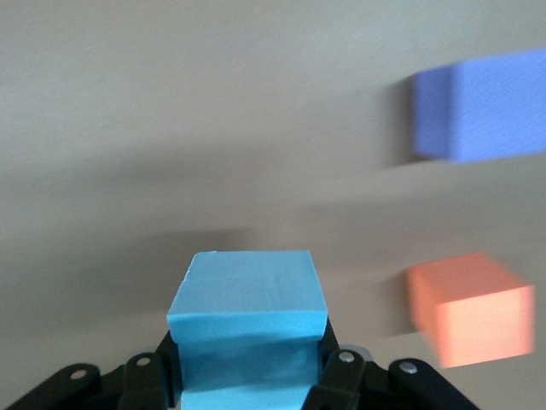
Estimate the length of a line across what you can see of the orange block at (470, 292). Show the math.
Actual span ≈ 8.5 cm
Endpoints: (463, 255), (483, 361)
Apparent span = √((483 − 463)² + (361 − 255)²) = 108 px
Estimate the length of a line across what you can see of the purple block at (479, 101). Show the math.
Actual span ≈ 6.0 cm
Endpoints: (474, 59), (487, 159)
Apparent span = √((487 − 474)² + (159 − 59)²) = 101 px
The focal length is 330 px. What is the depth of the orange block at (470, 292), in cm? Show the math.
Depth = focal length × actual span / apparent span = 330 × 8.5 / 108 = 26.0 cm
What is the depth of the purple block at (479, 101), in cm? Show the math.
Depth = focal length × actual span / apparent span = 330 × 6.0 / 101 = 19.6 cm
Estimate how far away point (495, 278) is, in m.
0.257
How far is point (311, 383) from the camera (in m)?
0.131
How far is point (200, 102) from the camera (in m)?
0.253
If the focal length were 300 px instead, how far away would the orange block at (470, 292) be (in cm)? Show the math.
Depth = focal length × actual span / apparent span = 300 × 8.5 / 108 = 23.6 cm
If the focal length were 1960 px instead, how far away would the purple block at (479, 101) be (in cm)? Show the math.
Depth = focal length × actual span / apparent span = 1960 × 6.0 / 101 = 116.4 cm
